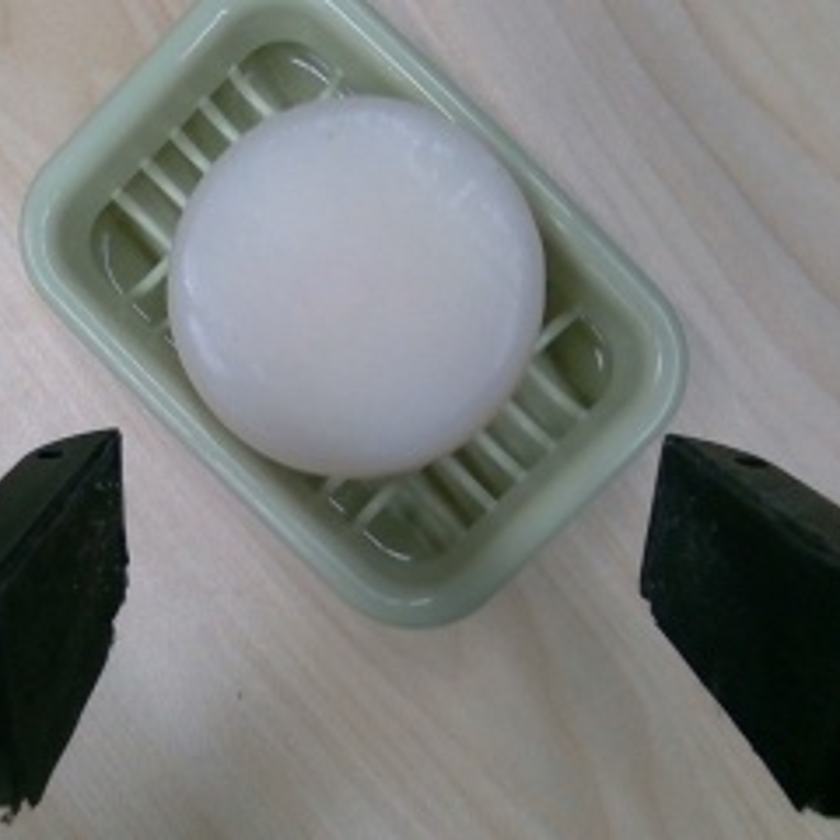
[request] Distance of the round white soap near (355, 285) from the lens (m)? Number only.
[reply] 0.12
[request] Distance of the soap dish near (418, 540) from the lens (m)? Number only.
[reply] 0.16
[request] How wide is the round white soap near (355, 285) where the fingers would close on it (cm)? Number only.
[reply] 6
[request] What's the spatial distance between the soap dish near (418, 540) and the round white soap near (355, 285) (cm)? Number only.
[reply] 6
